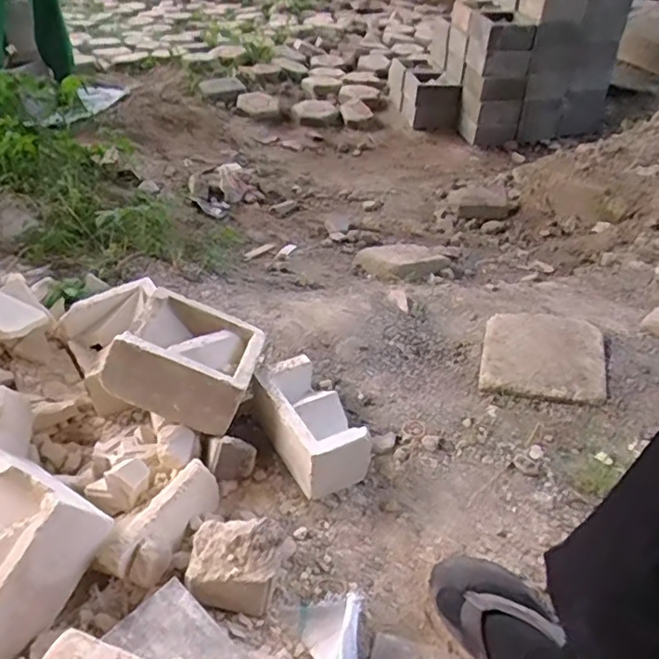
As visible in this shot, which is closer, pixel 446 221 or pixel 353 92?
pixel 446 221

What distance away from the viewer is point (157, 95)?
263.3 centimetres

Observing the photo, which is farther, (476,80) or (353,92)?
(353,92)

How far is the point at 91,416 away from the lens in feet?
3.323

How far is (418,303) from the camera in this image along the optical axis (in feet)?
4.240

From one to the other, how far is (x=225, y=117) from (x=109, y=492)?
2.124m

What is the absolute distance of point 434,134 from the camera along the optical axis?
2.566 metres

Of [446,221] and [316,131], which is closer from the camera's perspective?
[446,221]

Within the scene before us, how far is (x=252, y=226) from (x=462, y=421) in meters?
1.244

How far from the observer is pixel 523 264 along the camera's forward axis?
1690 mm

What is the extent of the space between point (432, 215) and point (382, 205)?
0.201 metres

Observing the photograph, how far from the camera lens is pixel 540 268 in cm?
164.1

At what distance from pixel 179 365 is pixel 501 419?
517 mm

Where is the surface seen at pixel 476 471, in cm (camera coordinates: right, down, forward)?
(22.2, 21.5, 89.6)

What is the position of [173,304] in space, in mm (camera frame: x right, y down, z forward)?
(-258, -41, 983)

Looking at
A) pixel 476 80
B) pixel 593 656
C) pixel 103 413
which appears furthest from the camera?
pixel 476 80

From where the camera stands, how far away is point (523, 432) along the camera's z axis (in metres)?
0.949

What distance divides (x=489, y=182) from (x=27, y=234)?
157.9cm

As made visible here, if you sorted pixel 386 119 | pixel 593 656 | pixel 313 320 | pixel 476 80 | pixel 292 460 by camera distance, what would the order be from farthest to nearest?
pixel 386 119, pixel 476 80, pixel 313 320, pixel 292 460, pixel 593 656

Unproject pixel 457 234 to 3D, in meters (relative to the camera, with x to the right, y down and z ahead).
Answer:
(0.410, -0.306, 1.912)

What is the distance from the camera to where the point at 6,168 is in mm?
1624

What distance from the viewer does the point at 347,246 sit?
1.853 m

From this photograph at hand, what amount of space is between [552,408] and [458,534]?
28.1 cm
